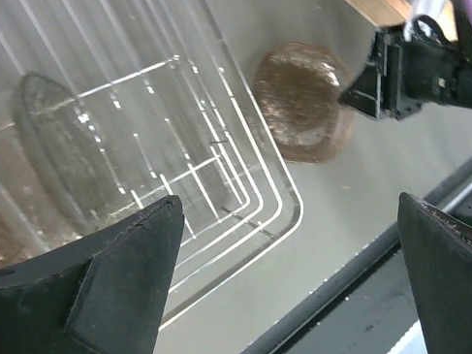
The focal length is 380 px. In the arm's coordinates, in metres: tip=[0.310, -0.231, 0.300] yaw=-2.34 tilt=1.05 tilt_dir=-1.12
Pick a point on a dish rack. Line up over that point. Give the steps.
Dish rack: pixel (94, 6)
Spot straight below the gripper: (154, 194)
Offset right in the image ≈ -0.063 m
Offset up in the image ≈ 0.185 m
Image right, in the arm's axes = (cos(yaw), sin(yaw)) = (cos(-2.34), sin(-2.34)) = (-0.696, -0.718)
Image up, in the arm's axes = (-sin(yaw), cos(yaw)) = (0.718, -0.696)
Move = offset right × image right + offset up × image up = -0.063 × (-0.696, -0.718) + 0.185 × (0.718, -0.696) = (0.177, -0.084) m
Target = tip + move = (0.310, -0.231) + (0.177, -0.084) = (0.487, -0.315) m
Length of the move = √(0.177² + (-0.084)²) = 0.196 m
Lined up before moving (within 0.02 m)? 0.196 ≥ 0.02, so no
